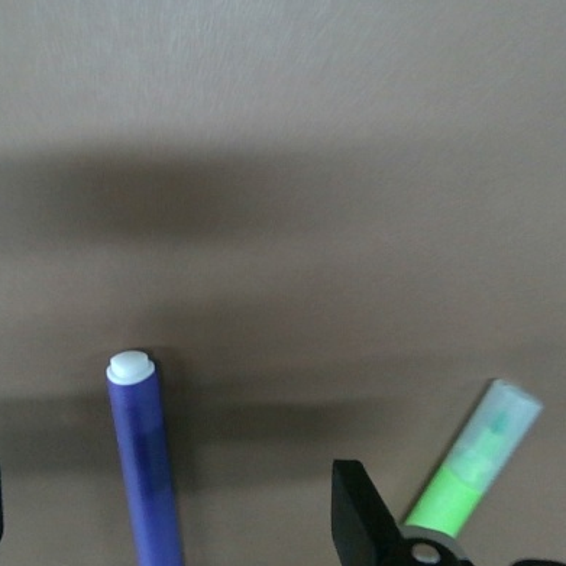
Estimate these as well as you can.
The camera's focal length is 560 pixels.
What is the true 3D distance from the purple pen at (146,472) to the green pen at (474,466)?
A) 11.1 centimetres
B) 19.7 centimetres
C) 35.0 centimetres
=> A) 11.1 centimetres
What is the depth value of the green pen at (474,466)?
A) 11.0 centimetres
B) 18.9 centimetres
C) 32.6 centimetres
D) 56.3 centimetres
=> B) 18.9 centimetres
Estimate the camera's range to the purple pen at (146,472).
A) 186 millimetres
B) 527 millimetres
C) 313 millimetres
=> A) 186 millimetres
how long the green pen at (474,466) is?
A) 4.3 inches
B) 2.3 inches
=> B) 2.3 inches
